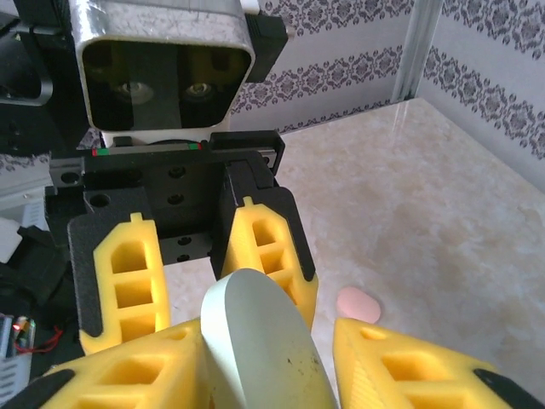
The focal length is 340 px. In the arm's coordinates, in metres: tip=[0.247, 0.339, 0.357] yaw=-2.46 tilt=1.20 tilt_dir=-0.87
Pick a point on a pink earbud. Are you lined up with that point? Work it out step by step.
Pink earbud: at (358, 303)
Going straight down, the gripper lands at: (274, 334)
Gap right in the picture ≈ 0.092 m
Gap up in the picture ≈ 0.165 m
Picture right, in the arm's axes = (cos(yaw), sin(yaw)) = (cos(-2.46), sin(-2.46)) = (-0.777, -0.630)
Picture up, in the arm's axes = (-sin(yaw), cos(yaw)) = (0.630, -0.777)
Move = gap right × picture right + gap up × picture up = 0.092 × (-0.777, -0.630) + 0.165 × (0.630, -0.777) = (0.032, -0.186) m
New position = tip + move = (0.247, 0.339) + (0.032, -0.186) = (0.279, 0.153) m
Distance to move = √(0.032² + (-0.186)²) = 0.189 m
Lined up (within 0.02 m)? 0.189 ≥ 0.02, so no
